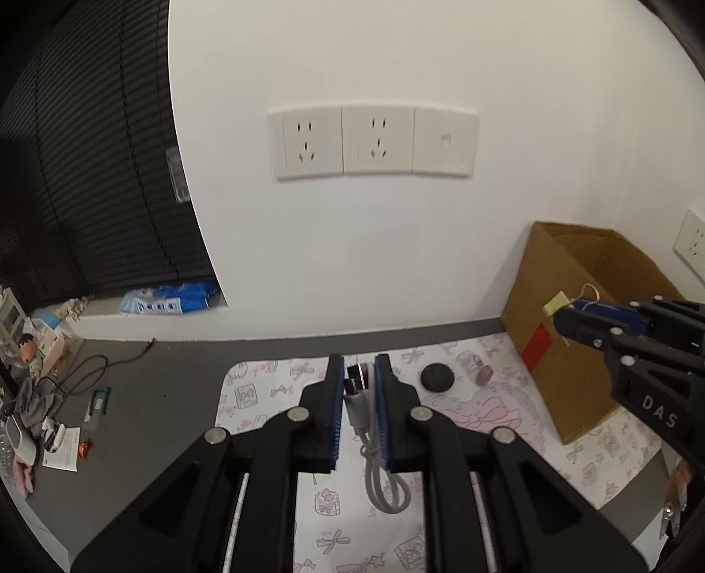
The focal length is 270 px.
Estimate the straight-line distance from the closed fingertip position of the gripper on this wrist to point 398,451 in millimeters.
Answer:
68

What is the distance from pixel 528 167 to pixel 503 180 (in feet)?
0.16

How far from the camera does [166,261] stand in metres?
0.39

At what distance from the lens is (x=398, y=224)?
354 mm

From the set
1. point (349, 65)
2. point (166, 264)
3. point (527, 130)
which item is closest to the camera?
point (349, 65)

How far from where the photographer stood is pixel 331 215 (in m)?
0.34

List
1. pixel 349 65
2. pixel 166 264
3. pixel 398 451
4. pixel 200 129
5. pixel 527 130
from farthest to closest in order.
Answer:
pixel 166 264 > pixel 527 130 > pixel 200 129 > pixel 349 65 > pixel 398 451

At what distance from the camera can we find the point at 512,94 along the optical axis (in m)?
0.24

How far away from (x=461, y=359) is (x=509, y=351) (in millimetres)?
99

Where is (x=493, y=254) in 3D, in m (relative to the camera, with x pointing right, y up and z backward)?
(0.217, 0.061, -0.399)

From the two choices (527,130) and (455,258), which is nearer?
(527,130)

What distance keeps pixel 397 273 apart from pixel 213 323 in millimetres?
334

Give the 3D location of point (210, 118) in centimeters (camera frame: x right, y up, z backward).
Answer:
(-17.5, 20.3, -23.4)

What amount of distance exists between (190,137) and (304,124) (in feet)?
0.48

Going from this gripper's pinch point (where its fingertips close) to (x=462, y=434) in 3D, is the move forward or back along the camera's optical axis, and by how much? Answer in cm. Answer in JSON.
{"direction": "back", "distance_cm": 6.4}

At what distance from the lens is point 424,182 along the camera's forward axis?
31.8 centimetres

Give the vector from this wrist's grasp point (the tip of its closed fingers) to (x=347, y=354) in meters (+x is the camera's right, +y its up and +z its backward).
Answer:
(-0.020, -0.070, -0.316)

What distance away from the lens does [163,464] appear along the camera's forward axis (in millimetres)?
267

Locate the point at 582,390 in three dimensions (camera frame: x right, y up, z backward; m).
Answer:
(0.304, -0.134, -0.256)

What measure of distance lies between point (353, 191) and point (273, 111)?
0.14 metres

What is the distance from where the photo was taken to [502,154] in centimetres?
29.4

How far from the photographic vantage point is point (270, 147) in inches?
10.60

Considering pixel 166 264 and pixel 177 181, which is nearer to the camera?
pixel 177 181

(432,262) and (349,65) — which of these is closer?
(349,65)

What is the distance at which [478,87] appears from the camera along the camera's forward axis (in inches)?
9.27

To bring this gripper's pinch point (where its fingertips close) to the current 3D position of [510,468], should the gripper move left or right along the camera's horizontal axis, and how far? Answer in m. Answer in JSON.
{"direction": "right", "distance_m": 0.037}

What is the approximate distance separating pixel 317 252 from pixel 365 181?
0.12 metres
